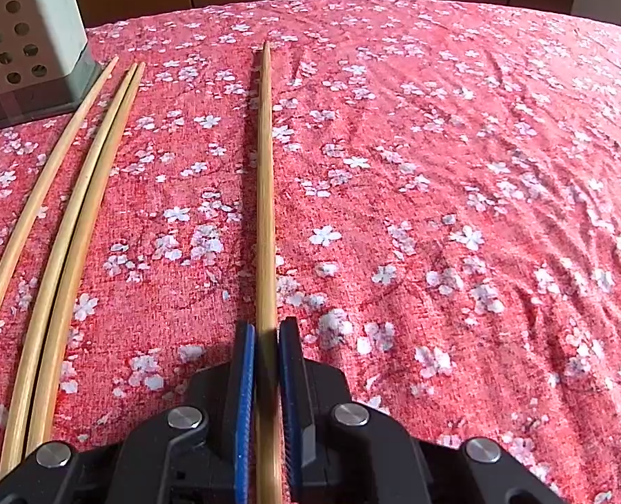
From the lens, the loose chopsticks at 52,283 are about 14.1 centimeters away.
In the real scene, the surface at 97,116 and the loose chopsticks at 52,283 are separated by 11.7 centimeters, point to point.
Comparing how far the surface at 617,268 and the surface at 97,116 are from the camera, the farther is the surface at 97,116.
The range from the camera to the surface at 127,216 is 16.7 centimeters.
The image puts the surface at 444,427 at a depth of 11.7 centimeters.
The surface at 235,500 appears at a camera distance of 6.4 centimeters.
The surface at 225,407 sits 8.1 centimeters from the camera.
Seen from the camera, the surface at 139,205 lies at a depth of 17.1 centimeters.
